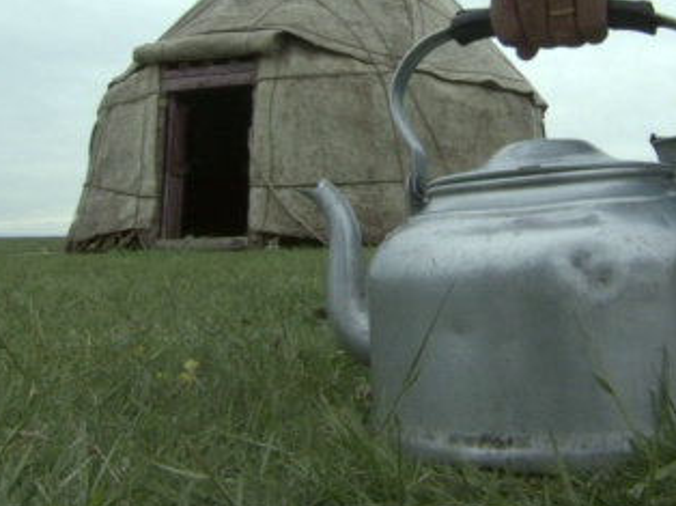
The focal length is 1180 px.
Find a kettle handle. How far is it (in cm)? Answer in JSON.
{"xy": [483, 31], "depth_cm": 86.0}
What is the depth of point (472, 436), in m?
0.721
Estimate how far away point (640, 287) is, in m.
0.716
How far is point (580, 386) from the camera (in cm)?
70.3
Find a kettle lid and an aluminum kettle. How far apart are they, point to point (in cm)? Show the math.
Kettle lid: pixel (550, 164), depth ≈ 78.1 cm
Aluminum kettle: pixel (550, 298), depth ≈ 70.8 cm
Offset across the image ≈ 8.0 cm
Depth offset = 78.1 - 70.8 = 7.3 cm
Total distance = sqrt(offset across the image^2 + depth offset^2) = sqrt(8.0^2 + 7.3^2) = 10.8 cm
